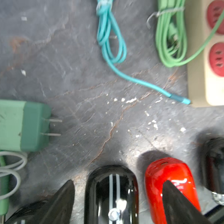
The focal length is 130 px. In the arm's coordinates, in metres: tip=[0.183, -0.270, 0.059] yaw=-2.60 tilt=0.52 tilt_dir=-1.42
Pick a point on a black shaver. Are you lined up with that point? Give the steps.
Black shaver: at (112, 194)
Where the gripper would land: (112, 165)
Gap right in the image ≈ -0.002 m
Gap up in the image ≈ -0.021 m
Image right, in the arm's axes = (cos(yaw), sin(yaw)) = (cos(-2.60), sin(-2.60)) = (-0.857, -0.516)
Image up, in the arm's axes = (-sin(yaw), cos(yaw)) = (0.516, -0.857)
Move = gap right * image right + gap up * image up = -0.002 * (-0.857, -0.516) + (-0.021) * (0.516, -0.857) = (-0.009, 0.019) m
Goal = tip + move = (0.183, -0.270) + (-0.009, 0.019) = (0.174, -0.251) m
Distance to move = sqrt((-0.009)^2 + 0.019^2) = 0.021 m
Lined up (within 0.02 m)? 0.021 >= 0.02, so no
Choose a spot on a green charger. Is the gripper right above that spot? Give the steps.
Green charger: at (14, 125)
Where the gripper would land: (112, 165)
Gap right in the image ≈ -0.083 m
Gap up in the image ≈ 0.042 m
Image right, in the arm's axes = (cos(yaw), sin(yaw)) = (cos(-2.60), sin(-2.60)) = (-0.857, -0.516)
Image up, in the arm's axes = (-sin(yaw), cos(yaw)) = (0.516, -0.857)
Move = gap right * image right + gap up * image up = -0.083 * (-0.857, -0.516) + 0.042 * (0.516, -0.857) = (0.093, 0.007) m
Goal = tip + move = (0.183, -0.270) + (0.093, 0.007) = (0.276, -0.263) m
Distance to move = sqrt(0.093^2 + 0.007^2) = 0.093 m
Lined up (within 0.02 m)? 0.093 >= 0.02, so no
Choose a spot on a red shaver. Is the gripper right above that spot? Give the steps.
Red shaver: at (169, 174)
Where the gripper would land: (112, 165)
Gap right in the image ≈ 0.059 m
Gap up in the image ≈ -0.009 m
Image right, in the arm's axes = (cos(yaw), sin(yaw)) = (cos(-2.60), sin(-2.60)) = (-0.857, -0.516)
Image up, in the arm's axes = (-sin(yaw), cos(yaw)) = (0.516, -0.857)
Move = gap right * image right + gap up * image up = 0.059 * (-0.857, -0.516) + (-0.009) * (0.516, -0.857) = (-0.055, -0.023) m
Goal = tip + move = (0.183, -0.270) + (-0.055, -0.023) = (0.128, -0.293) m
Distance to move = sqrt((-0.055)^2 + (-0.023)^2) = 0.060 m
Lined up (within 0.02 m)? 0.060 >= 0.02, so no
